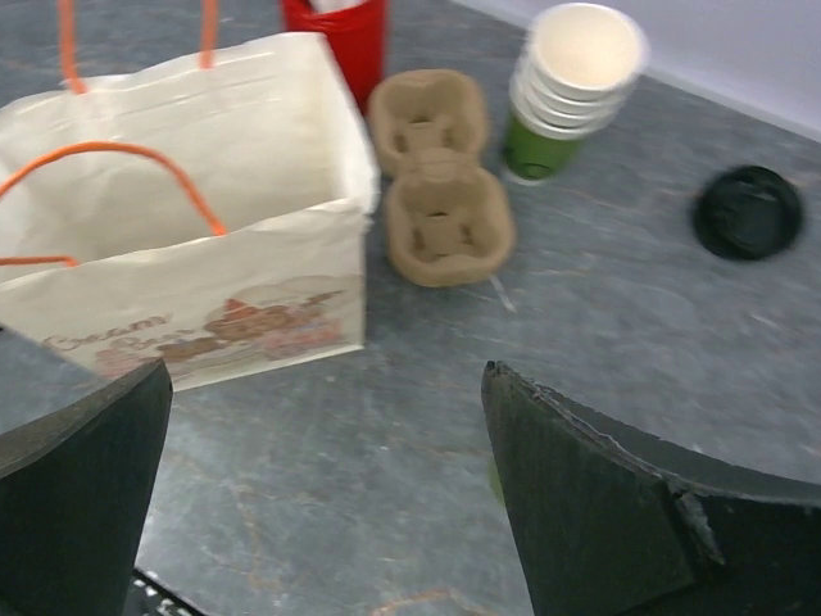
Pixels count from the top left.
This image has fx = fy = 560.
Query: I need to know whether the bag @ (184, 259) is less than 7.4 cm from the hand's fingertips.
Result: no
